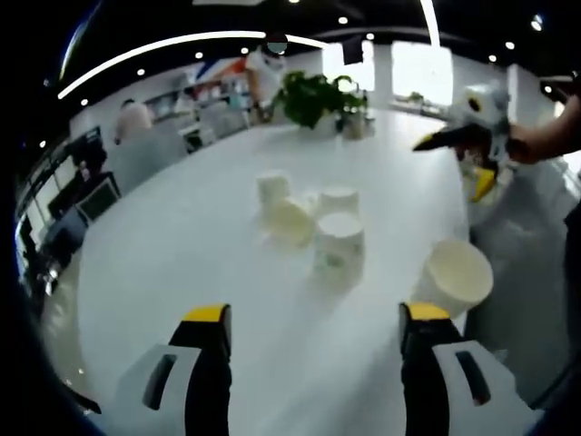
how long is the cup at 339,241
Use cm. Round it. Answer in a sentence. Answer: Measured along its longest side, the cup at 339,241 is about 8 centimeters.
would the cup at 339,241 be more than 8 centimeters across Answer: No.
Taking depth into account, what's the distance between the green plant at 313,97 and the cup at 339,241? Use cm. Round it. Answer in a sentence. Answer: The actual distance between the green plant at 313,97 and the cup at 339,241 is close to 63 centimeters.
